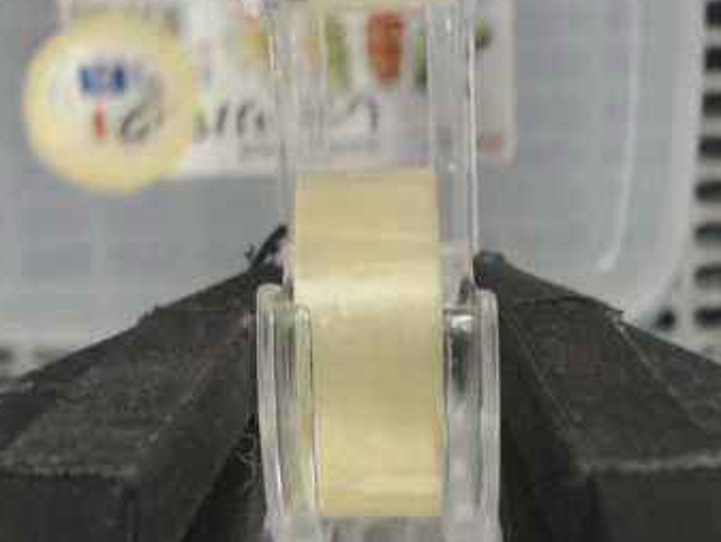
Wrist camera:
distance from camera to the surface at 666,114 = 35.9 cm.
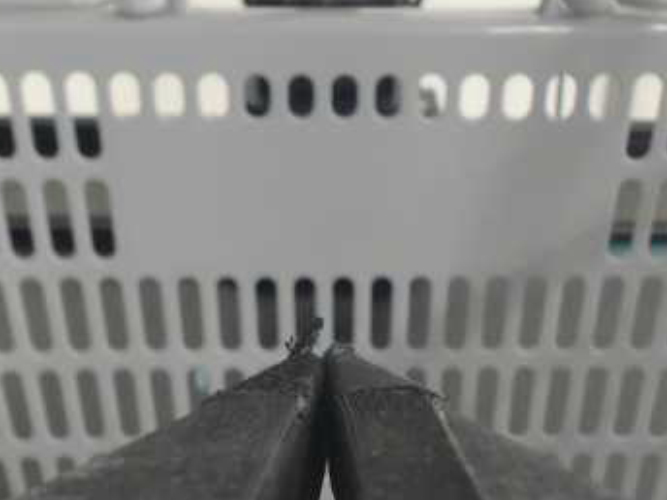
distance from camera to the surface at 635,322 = 52.6 cm.
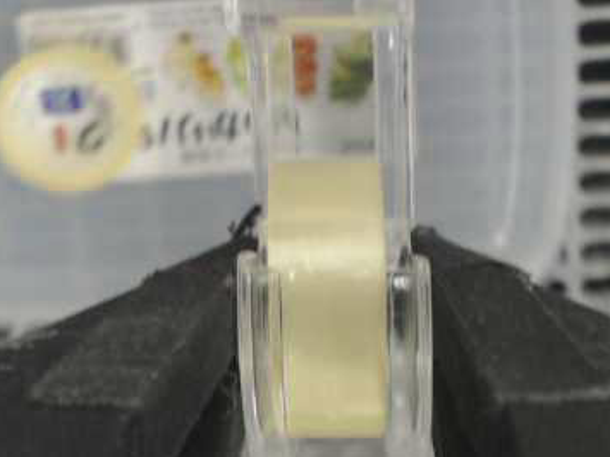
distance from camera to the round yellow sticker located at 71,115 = 32.7 cm.
